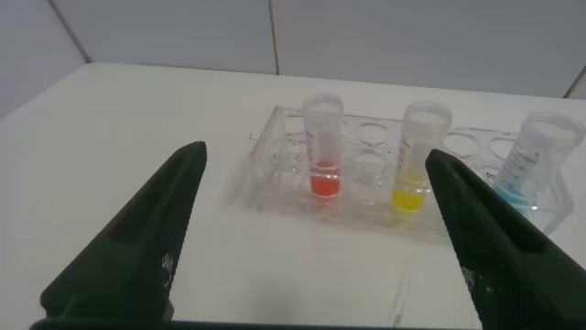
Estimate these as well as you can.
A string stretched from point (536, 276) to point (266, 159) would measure twenty-eight centimetres.
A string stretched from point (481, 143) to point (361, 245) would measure fifteen centimetres.
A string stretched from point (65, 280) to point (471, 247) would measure eleven centimetres.
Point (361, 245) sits twenty-seven centimetres from the camera.
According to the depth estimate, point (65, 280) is six centimetres from the camera.
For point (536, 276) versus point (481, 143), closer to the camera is point (536, 276).
